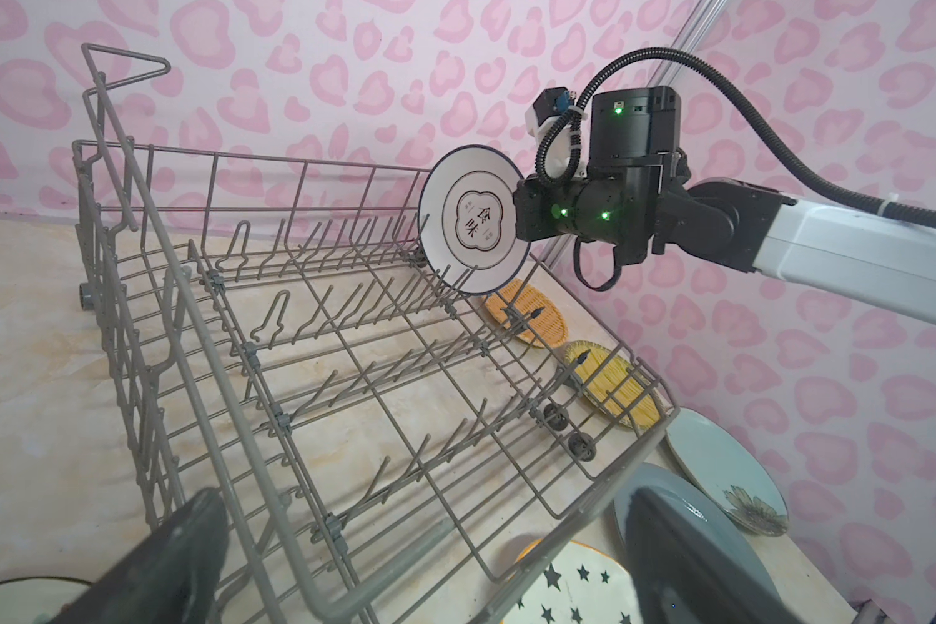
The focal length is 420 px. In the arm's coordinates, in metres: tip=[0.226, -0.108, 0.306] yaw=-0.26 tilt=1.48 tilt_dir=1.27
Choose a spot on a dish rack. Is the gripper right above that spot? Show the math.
Dish rack: pixel (394, 438)
Where the gripper would land: below the picture
Gap right in the picture ≈ 0.096 m
Gap up in the picture ≈ 0.254 m
Picture right, in the arm's axes = (cos(yaw), sin(yaw)) = (cos(-0.26), sin(-0.26)) = (0.966, -0.257)
Picture up, in the arm's axes = (-sin(yaw), cos(yaw)) = (0.257, 0.966)
Move = gap right × picture right + gap up × picture up = 0.096 × (0.966, -0.257) + 0.254 × (0.257, 0.966) = (0.158, 0.221) m
Target = tip + move = (0.226, -0.108) + (0.158, 0.221) = (0.384, 0.113) m
Length of the move = √(0.158² + 0.221²) = 0.272 m
Lined up (within 0.02 m)? 0.272 ≥ 0.02, so no
